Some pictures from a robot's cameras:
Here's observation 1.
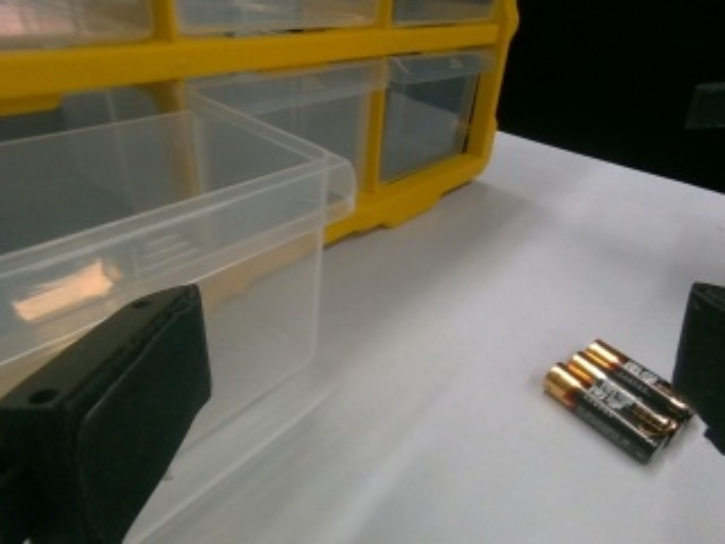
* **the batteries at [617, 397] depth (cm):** 19.7
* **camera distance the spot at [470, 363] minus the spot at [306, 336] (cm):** 5.2
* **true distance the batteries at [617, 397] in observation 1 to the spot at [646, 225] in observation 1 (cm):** 21.1
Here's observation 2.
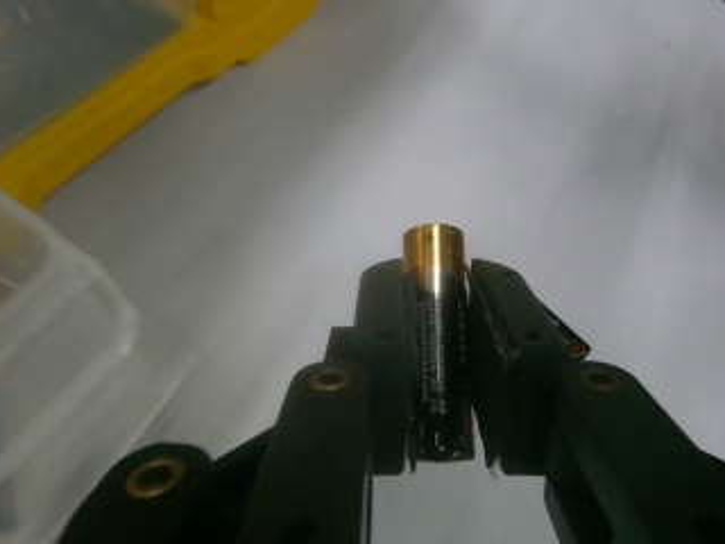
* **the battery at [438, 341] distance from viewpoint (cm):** 9.0
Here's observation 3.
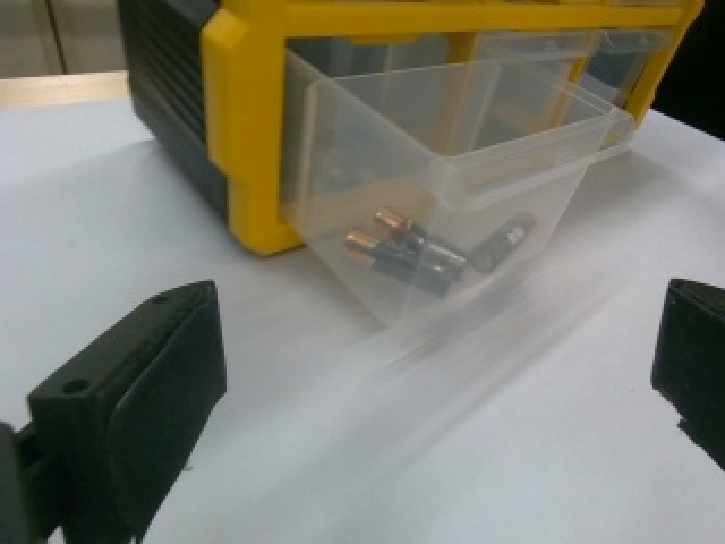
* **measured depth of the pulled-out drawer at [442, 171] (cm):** 14.9
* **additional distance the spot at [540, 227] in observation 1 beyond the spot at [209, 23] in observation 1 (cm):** 14.9
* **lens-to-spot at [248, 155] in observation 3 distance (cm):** 20.1
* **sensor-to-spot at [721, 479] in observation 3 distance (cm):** 19.6
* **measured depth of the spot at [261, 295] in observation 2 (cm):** 18.8
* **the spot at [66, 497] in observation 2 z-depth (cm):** 15.1
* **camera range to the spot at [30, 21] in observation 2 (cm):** 21.4
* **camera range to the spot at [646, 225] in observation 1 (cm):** 35.6
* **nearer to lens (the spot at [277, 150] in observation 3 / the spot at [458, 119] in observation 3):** spot at [277, 150] in observation 3
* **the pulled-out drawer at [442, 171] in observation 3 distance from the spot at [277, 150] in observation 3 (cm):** 8.6
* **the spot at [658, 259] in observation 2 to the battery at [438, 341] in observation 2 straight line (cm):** 18.7
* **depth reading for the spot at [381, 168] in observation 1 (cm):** 31.4
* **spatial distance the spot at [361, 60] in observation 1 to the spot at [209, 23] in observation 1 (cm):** 8.4
